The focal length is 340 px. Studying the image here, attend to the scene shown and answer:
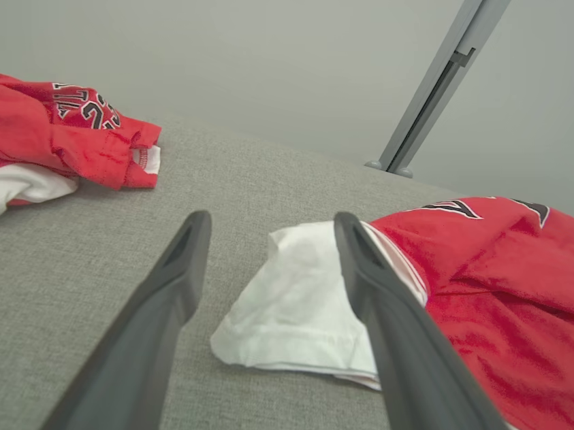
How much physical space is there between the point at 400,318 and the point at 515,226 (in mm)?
273

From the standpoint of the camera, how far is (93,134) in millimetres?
238

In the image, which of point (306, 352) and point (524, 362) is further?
point (524, 362)

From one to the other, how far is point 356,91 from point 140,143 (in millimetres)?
488

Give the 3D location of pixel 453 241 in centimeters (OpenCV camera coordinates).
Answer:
(11.7, 1.9, 23.7)

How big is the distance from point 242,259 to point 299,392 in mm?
91

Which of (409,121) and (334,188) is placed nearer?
(334,188)

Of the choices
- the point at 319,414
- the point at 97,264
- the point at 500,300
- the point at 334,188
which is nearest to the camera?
the point at 319,414

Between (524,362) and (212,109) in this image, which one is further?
(212,109)

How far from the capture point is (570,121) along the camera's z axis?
0.659m

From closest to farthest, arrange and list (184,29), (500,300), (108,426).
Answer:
(108,426) → (500,300) → (184,29)

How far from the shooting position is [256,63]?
0.610m

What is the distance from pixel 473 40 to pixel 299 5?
1.048 ft

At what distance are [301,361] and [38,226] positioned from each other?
0.183 meters

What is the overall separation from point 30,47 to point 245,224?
2.160 ft

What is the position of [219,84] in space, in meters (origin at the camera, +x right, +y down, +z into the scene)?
(-0.131, -0.255, 0.638)

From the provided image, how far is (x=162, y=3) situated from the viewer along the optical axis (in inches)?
21.56

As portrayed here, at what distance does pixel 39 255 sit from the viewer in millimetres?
193

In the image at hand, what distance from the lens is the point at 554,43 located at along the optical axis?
571mm

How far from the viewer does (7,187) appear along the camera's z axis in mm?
194

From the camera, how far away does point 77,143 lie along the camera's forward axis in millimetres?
225

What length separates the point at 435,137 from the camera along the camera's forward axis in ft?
2.301

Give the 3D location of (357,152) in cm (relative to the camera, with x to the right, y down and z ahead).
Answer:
(15.3, -13.5, 72.3)
